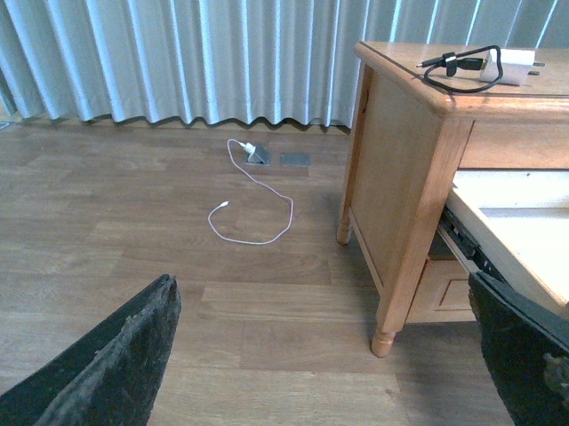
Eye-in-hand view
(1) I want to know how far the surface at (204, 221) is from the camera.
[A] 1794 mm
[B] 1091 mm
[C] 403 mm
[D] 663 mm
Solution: B
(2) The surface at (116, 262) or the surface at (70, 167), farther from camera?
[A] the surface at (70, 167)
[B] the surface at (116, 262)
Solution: A
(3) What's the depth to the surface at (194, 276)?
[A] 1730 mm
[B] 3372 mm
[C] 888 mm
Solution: C
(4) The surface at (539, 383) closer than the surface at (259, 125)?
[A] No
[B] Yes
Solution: B
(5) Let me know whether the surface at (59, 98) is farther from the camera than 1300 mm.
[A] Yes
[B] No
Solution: A
